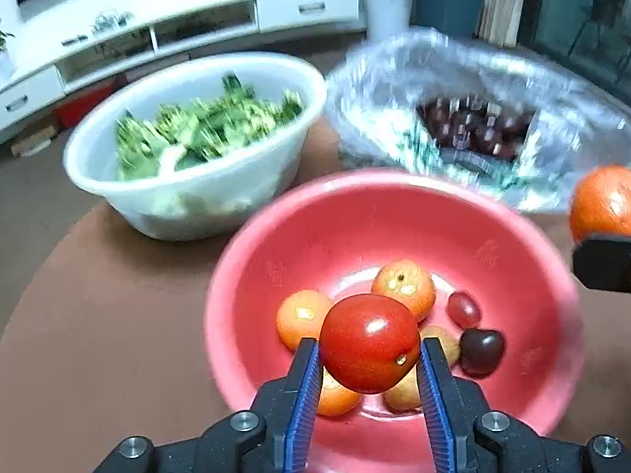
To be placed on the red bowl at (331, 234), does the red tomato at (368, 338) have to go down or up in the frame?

up

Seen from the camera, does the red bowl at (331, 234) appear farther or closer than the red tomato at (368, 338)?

farther

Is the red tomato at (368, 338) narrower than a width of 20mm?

No

